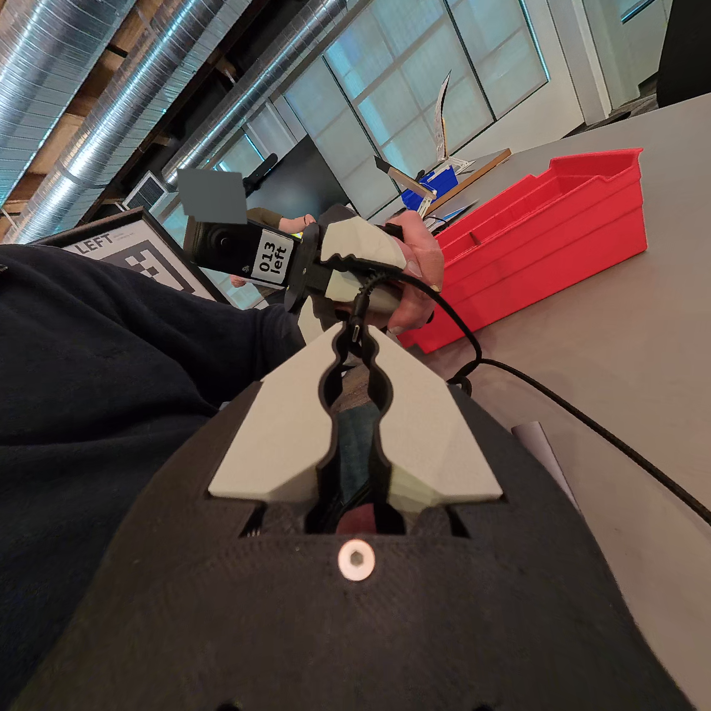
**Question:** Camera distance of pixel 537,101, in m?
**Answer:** 3.944 m

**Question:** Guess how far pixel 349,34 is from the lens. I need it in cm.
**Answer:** 388.2 cm

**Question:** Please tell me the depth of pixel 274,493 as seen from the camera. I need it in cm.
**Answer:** 6.4 cm

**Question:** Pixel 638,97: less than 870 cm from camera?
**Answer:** yep

